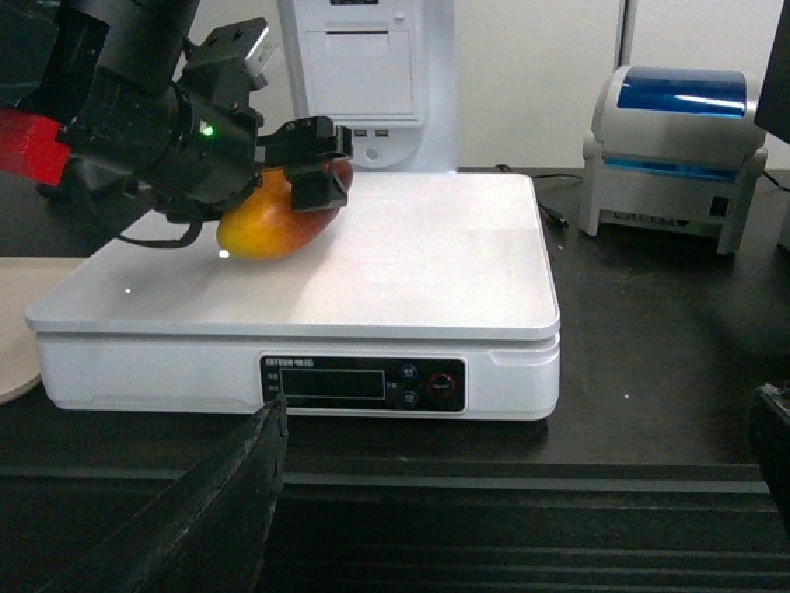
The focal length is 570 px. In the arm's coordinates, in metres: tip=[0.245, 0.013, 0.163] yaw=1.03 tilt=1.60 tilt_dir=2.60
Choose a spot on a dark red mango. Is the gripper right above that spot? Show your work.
Dark red mango: at (268, 229)
Going straight down, the gripper lands: below the picture
Error right in the picture ≈ -0.139 m
Error up in the picture ≈ 0.272 m
Picture right, in the arm's axes = (cos(yaw), sin(yaw)) = (cos(1.03), sin(1.03)) = (0.515, 0.857)
Picture up, in the arm's axes = (-sin(yaw), cos(yaw)) = (-0.857, 0.515)
Move = error right × picture right + error up × picture up = -0.139 × (0.515, 0.857) + 0.272 × (-0.857, 0.515) = (-0.305, 0.021) m
Target = tip + move = (0.245, 0.013) + (-0.305, 0.021) = (-0.060, 0.034) m
Distance to move = √((-0.305)² + 0.021²) = 0.306 m
Lined up (within 0.02 m)? 0.306 ≥ 0.02, so no
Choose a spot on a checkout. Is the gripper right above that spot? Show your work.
Checkout: at (660, 346)
Going straight down, the gripper lands: below the picture
Error right in the picture ≈ 0.161 m
Error up in the picture ≈ 0.324 m
Picture right, in the arm's axes = (cos(yaw), sin(yaw)) = (cos(1.03), sin(1.03)) = (0.515, 0.857)
Picture up, in the arm's axes = (-sin(yaw), cos(yaw)) = (-0.857, 0.515)
Move = error right × picture right + error up × picture up = 0.161 × (0.515, 0.857) + 0.324 × (-0.857, 0.515) = (-0.195, 0.305) m
Target = tip + move = (0.245, 0.013) + (-0.195, 0.305) = (0.050, 0.318) m
Distance to move = √((-0.195)² + 0.305²) = 0.362 m
Lined up (within 0.02 m)? 0.362 ≥ 0.02, so no
